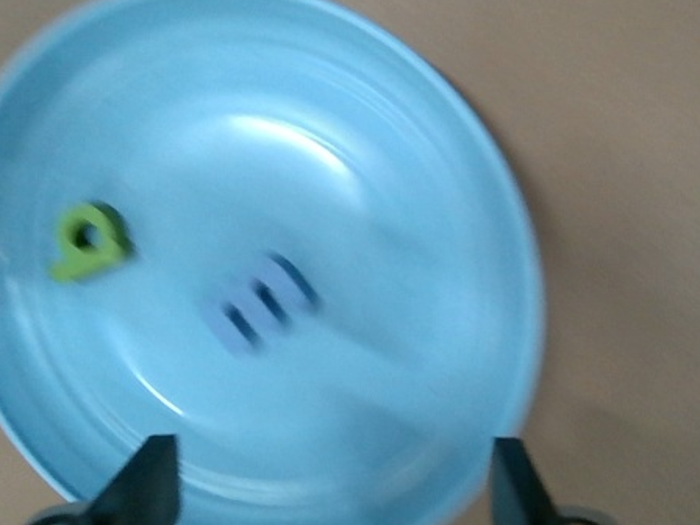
In the wrist camera image, pointing straight at the green letter at (91,241) requires the gripper to move up.
From the hand's current position, the blue letter at (261,302) is to the left.
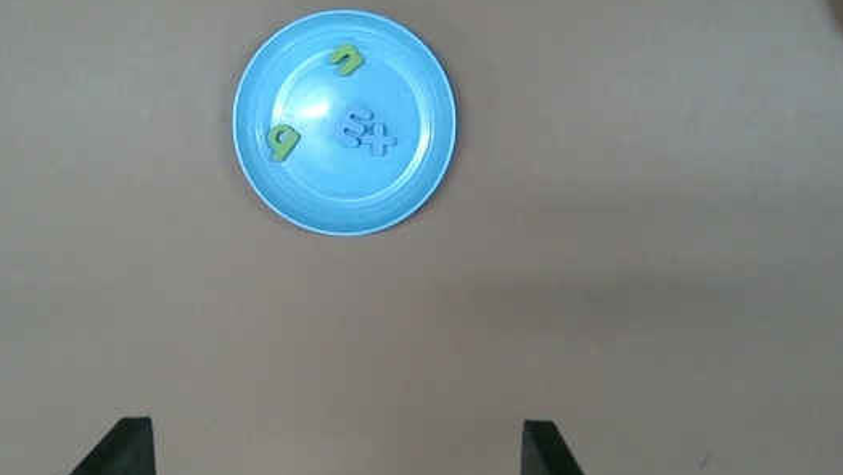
In the wrist camera image, pointing straight at the blue plate at (269,173) requires the gripper to move up.
From the hand's current position, the blue plate at (269,173) is to the left.
